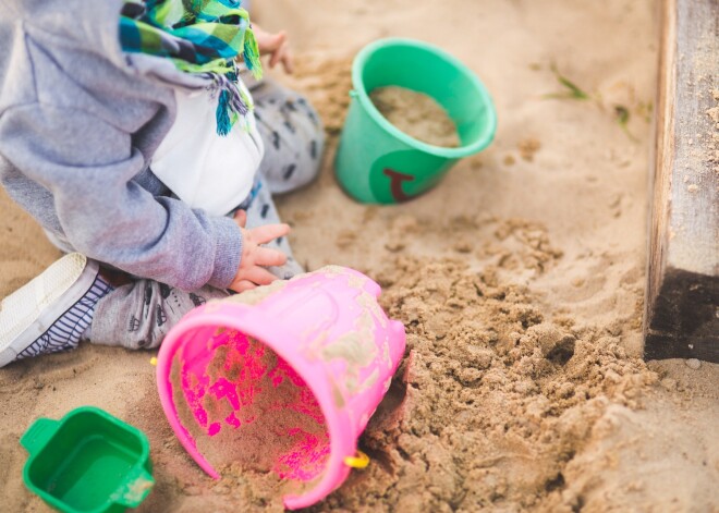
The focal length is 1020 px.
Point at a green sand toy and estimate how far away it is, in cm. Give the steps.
Location: (394, 149)
Edges: (355, 197), (451, 56)
Size in pixels = √((451 - 355)² + (197 - 56)²) = 171 px
Actual size ≈ 17.1 cm
Distance = focal length × actual size / size in pixels = 1020 × 17.1 / 171 = 102.0 cm
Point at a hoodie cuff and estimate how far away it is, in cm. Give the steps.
Location: (226, 252)
Edges: (222, 288), (229, 218)
Size in pixels = √((229 - 222)² + (288 - 218)²) = 70 px
Actual size ≈ 5.8 cm
Distance = focal length × actual size / size in pixels = 1020 × 5.8 / 70 = 84.5 cm
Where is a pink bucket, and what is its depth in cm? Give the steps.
Location: (281, 378)
Edges: (174, 428), (401, 324)
Size in pixels = √((401 - 174)² + (428 - 324)²) = 250 px
Actual size ≈ 19.6 cm
Distance = focal length × actual size / size in pixels = 1020 × 19.6 / 250 = 80.0 cm
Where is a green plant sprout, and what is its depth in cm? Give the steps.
Location: (569, 86)
Edges: (550, 68), (587, 99)
Size in pixels = √((587 - 550)² + (99 - 68)²) = 48 px
Actual size ≈ 5.4 cm
Distance = focal length × actual size / size in pixels = 1020 × 5.4 / 48 = 114.8 cm
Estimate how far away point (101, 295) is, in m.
0.883
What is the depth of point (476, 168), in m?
1.072
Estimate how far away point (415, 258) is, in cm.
98.3
